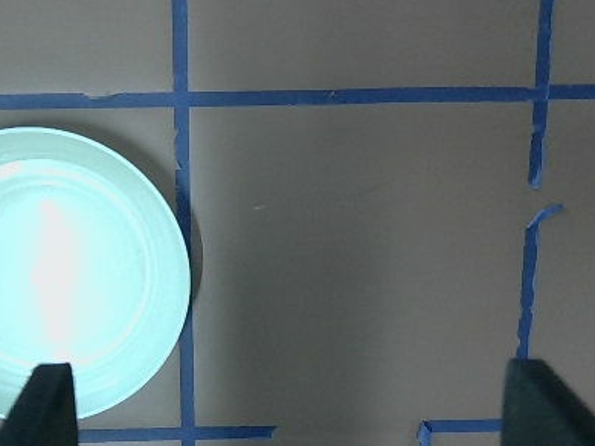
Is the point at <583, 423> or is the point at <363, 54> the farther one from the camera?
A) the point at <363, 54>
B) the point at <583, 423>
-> A)
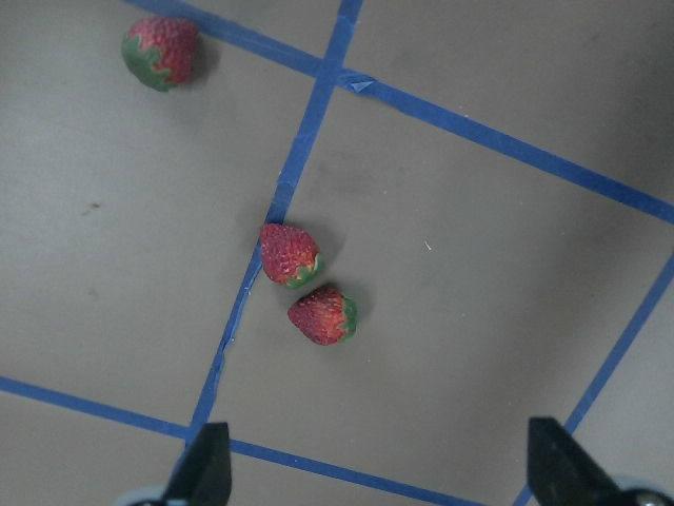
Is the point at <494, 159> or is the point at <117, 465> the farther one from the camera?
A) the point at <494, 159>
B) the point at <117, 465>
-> B)
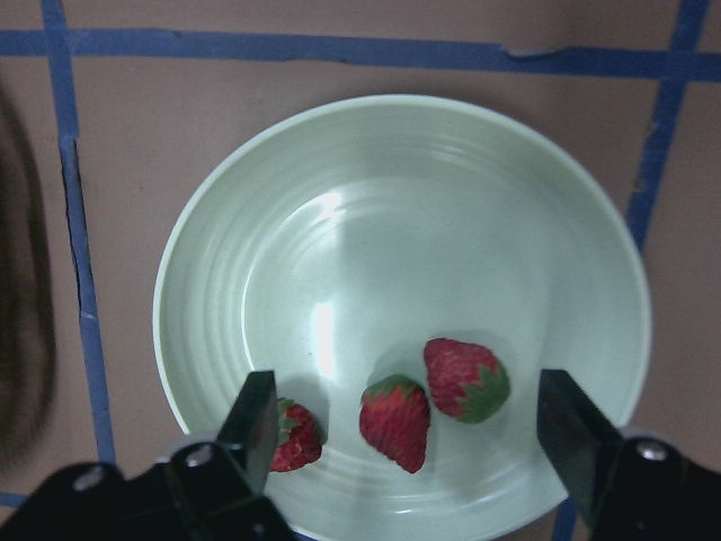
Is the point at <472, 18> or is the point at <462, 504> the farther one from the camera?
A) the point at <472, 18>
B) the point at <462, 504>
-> B)
